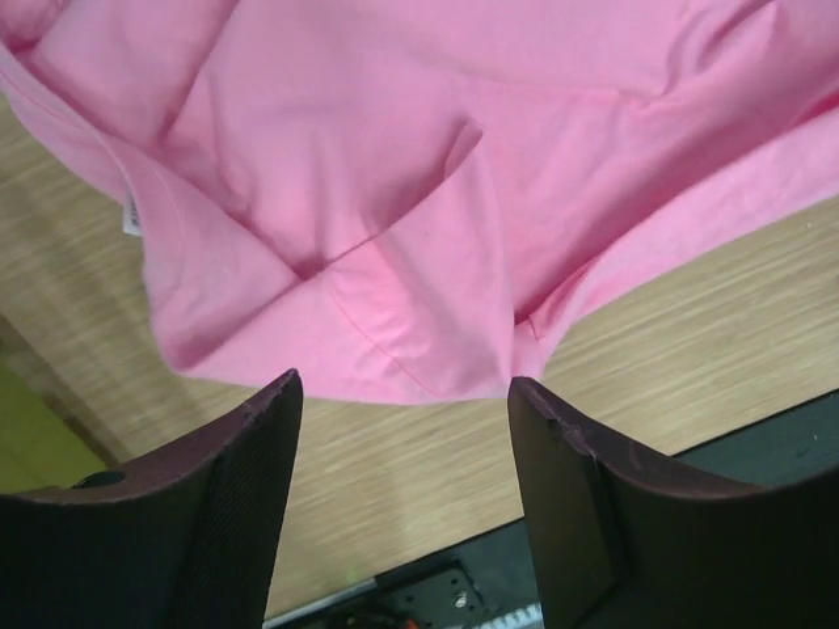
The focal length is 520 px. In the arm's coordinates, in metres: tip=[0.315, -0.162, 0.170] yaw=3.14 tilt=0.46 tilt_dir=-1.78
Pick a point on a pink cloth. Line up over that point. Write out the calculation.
Pink cloth: at (388, 193)
Spot straight below the gripper: (382, 239)
Error right in the image ≈ 0.004 m
Error up in the image ≈ 0.024 m
Image right, in the arm's axes = (cos(yaw), sin(yaw)) = (cos(3.14), sin(3.14)) = (-1.000, 0.002)
Image up, in the arm's axes = (-sin(yaw), cos(yaw)) = (-0.002, -1.000)
Move = error right * image right + error up * image up = 0.004 * (-1.000, 0.002) + 0.024 * (-0.002, -1.000) = (-0.004, -0.024) m
Target = tip + move = (0.315, -0.162) + (-0.004, -0.024) = (0.311, -0.186) m
Length of the move = sqrt((-0.004)^2 + (-0.024)^2) = 0.024 m
Lined up before the move (within 0.02 m)? 0.024 >= 0.02, so no
